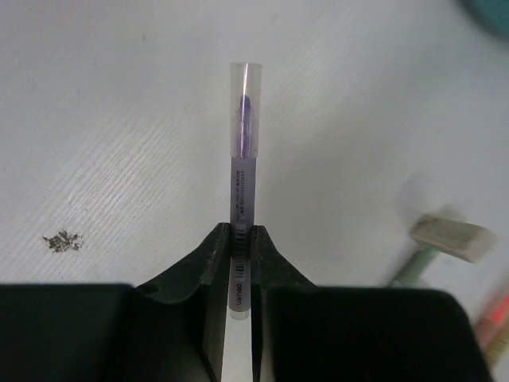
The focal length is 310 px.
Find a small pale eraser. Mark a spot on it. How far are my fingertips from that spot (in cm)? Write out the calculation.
Where the fingertips would meet: pixel (239, 231), depth ≈ 14.9 cm
Small pale eraser: pixel (465, 240), depth ≈ 18.1 cm
Forward = object depth - fingertip depth = 18.1 - 14.9 = 3.2 cm
Right of the fingertips ≈ 13.2 cm
Down from the fingertips ≈ 1.0 cm
Total distance = sqrt(forward^2 + right^2 + down^2) = sqrt(3.2^2 + 13.2^2 + 1.0^2) = 13.6 cm
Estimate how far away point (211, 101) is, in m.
0.201
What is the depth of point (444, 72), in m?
0.219
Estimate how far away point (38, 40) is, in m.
0.185
